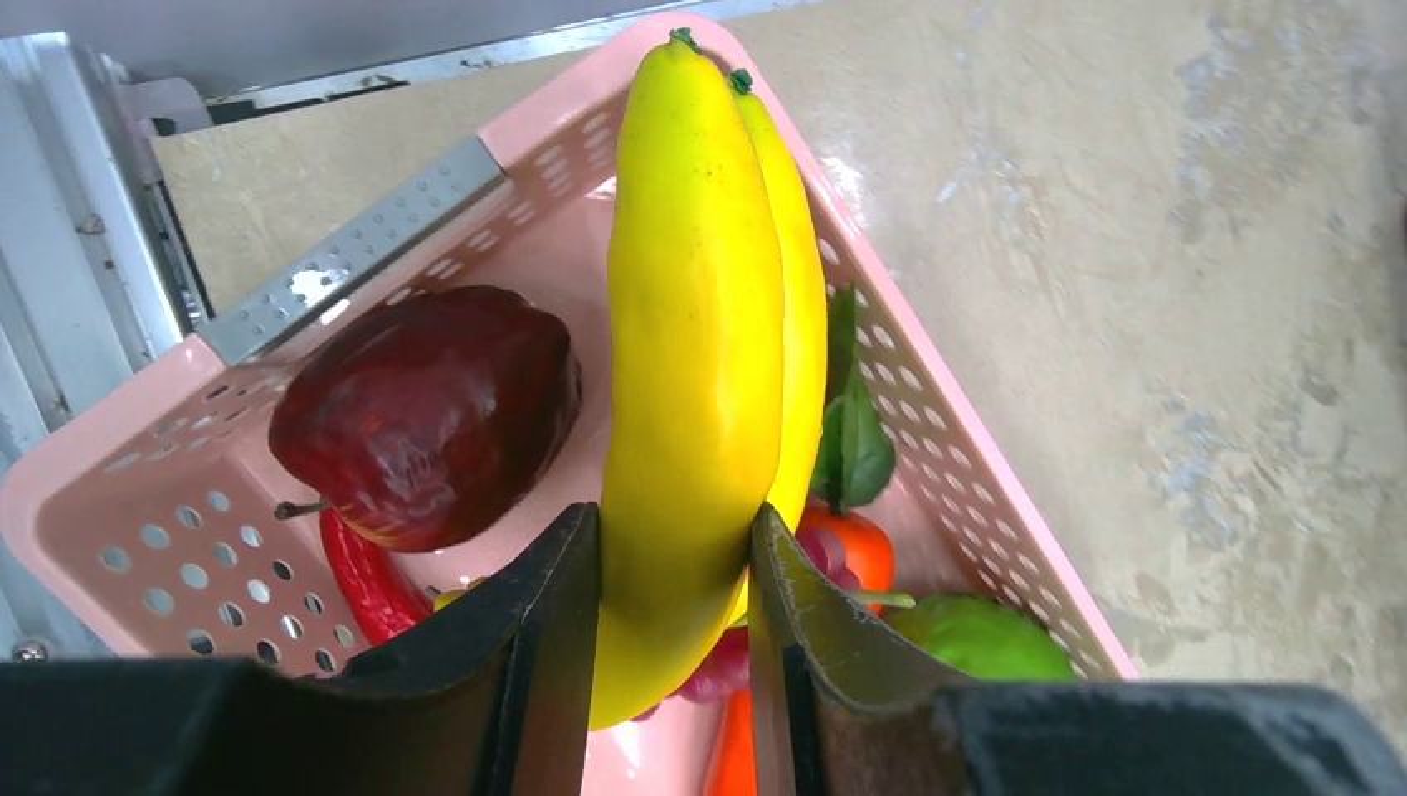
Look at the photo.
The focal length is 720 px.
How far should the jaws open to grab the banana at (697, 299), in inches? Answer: about 1 in
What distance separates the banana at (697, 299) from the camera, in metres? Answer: about 0.12 m
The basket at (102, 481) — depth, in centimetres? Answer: about 18 cm
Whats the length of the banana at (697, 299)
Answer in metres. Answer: about 0.12 m
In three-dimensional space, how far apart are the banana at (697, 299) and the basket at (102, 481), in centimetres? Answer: about 17 cm
